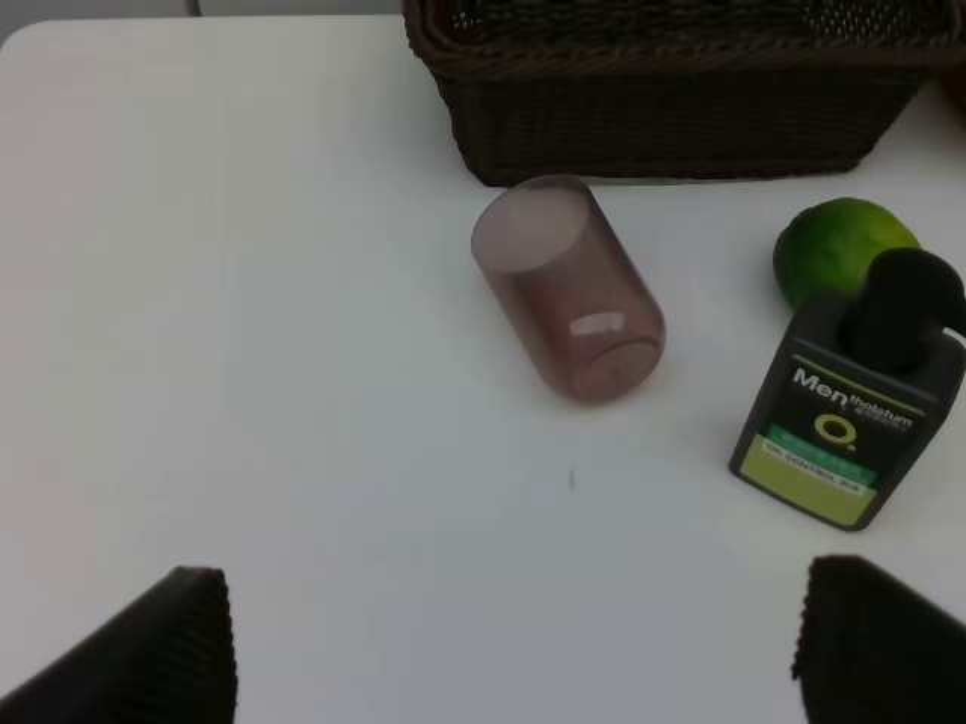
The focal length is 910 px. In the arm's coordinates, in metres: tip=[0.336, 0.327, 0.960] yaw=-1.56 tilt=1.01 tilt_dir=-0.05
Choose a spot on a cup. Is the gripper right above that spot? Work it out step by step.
Cup: at (569, 288)
Going straight down, the gripper lands: below the image
Offset right in the image ≈ 0.052 m
Offset up in the image ≈ 0.215 m
Image right, in the arm's axes = (cos(yaw), sin(yaw)) = (cos(-1.56), sin(-1.56)) = (0.011, -1.000)
Image up, in the arm's axes = (-sin(yaw), cos(yaw)) = (1.000, 0.011)
Move = offset right × image right + offset up × image up = 0.052 × (0.011, -1.000) + 0.215 × (1.000, 0.011) = (0.216, -0.050) m
Target = tip + move = (0.336, 0.327) + (0.216, -0.050) = (0.552, 0.277) m
Length of the move = √(0.216² + (-0.050)²) = 0.222 m
Lined up (within 0.02 m)? 0.222 ≥ 0.02, so no
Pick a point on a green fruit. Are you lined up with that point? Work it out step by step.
Green fruit: at (841, 246)
Going straight down, the gripper lands: below the image
Offset right in the image ≈ 0.186 m
Offset up in the image ≈ 0.250 m
Image right, in the arm's axes = (cos(yaw), sin(yaw)) = (cos(-1.56), sin(-1.56)) = (0.011, -1.000)
Image up, in the arm's axes = (-sin(yaw), cos(yaw)) = (1.000, 0.011)
Move = offset right × image right + offset up × image up = 0.186 × (0.011, -1.000) + 0.250 × (1.000, 0.011) = (0.252, -0.183) m
Target = tip + move = (0.336, 0.327) + (0.252, -0.183) = (0.588, 0.144) m
Length of the move = √(0.252² + (-0.183)²) = 0.311 m
Lined up (within 0.02 m)? 0.311 ≥ 0.02, so no
